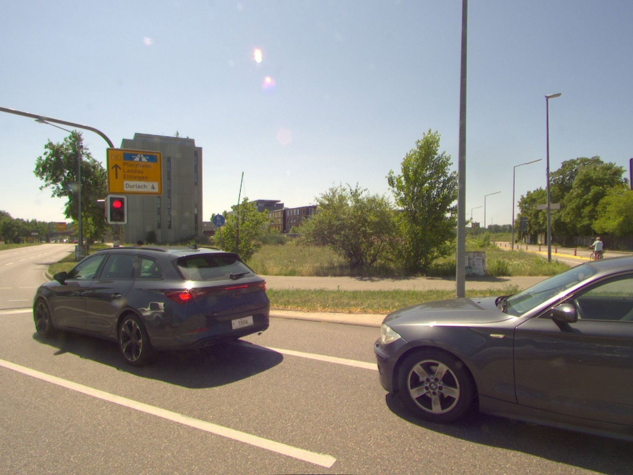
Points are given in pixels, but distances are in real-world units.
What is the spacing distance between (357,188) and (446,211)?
4.02 meters

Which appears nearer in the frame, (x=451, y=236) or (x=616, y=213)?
(x=451, y=236)

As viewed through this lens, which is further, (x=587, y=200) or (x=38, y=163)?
(x=587, y=200)

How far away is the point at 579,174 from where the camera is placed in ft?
197

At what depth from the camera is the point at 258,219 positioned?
21.3 meters

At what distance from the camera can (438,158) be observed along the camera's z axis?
1717 centimetres

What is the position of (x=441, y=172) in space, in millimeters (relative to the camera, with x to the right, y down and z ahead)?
(5595, -2776, 17488)

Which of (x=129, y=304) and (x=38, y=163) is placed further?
(x=38, y=163)

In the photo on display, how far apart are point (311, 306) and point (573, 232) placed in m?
71.8

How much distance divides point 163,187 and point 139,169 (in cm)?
100

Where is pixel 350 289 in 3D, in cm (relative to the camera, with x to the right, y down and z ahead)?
(115, 170, 1314)

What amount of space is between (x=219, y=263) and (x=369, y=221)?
12.0 meters

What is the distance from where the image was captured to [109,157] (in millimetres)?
13204

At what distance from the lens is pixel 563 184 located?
7029 cm

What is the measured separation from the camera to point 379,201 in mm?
17005

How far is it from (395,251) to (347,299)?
8.48 meters

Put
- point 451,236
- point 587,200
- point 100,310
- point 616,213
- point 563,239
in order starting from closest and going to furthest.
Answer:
1. point 100,310
2. point 451,236
3. point 616,213
4. point 587,200
5. point 563,239

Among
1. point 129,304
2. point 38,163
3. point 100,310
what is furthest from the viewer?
point 38,163

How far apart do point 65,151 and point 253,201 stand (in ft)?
73.4

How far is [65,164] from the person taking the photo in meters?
32.2

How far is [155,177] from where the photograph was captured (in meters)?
13.8

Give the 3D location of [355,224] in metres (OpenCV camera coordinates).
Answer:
(1.67, -0.55, 16.82)

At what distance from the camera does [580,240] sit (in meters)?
65.3
